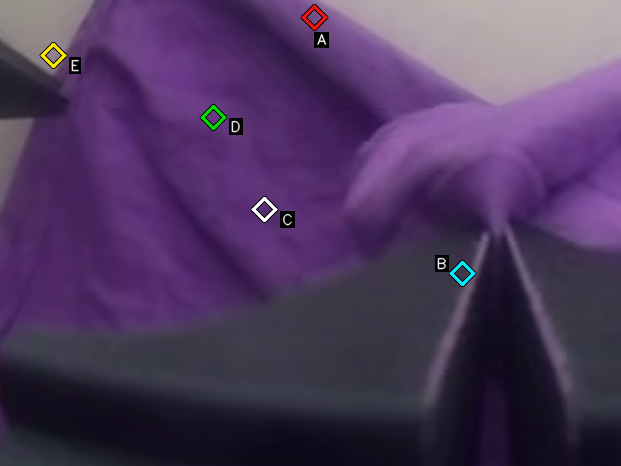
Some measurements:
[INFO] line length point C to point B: 29.2cm.
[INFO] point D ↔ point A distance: 8.5cm.
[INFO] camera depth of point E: 54.5cm.
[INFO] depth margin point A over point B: 28.4cm.
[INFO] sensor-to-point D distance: 40.2cm.
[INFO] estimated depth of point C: 36.6cm.
